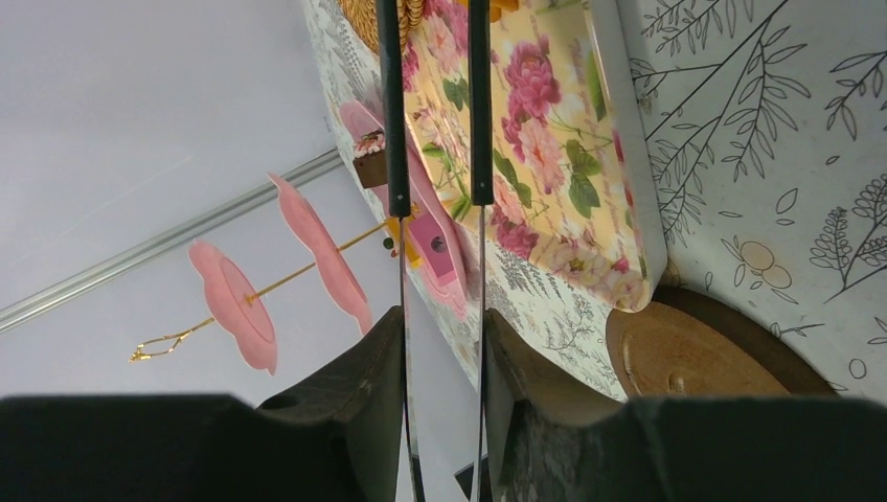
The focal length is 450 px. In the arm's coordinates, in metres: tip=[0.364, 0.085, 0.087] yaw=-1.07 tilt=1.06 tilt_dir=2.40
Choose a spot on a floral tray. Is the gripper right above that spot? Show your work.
Floral tray: pixel (571, 222)
Going straight down, the gripper lands at: (631, 204)
Error right in the image ≈ -0.019 m
Error up in the image ≈ -0.042 m
Image right, in the arm's axes = (cos(yaw), sin(yaw)) = (cos(-1.07), sin(-1.07)) = (0.480, -0.877)
Image up, in the arm's axes = (-sin(yaw), cos(yaw)) = (0.877, 0.480)
Move = error right × image right + error up × image up = -0.019 × (0.480, -0.877) + (-0.042) × (0.877, 0.480) = (-0.046, -0.003) m
New position = tip + move = (0.364, 0.085) + (-0.046, -0.003) = (0.318, 0.082) m
Distance to move = √((-0.046)² + (-0.003)²) = 0.046 m
Lined up (within 0.02 m)? 0.046 ≥ 0.02, so no
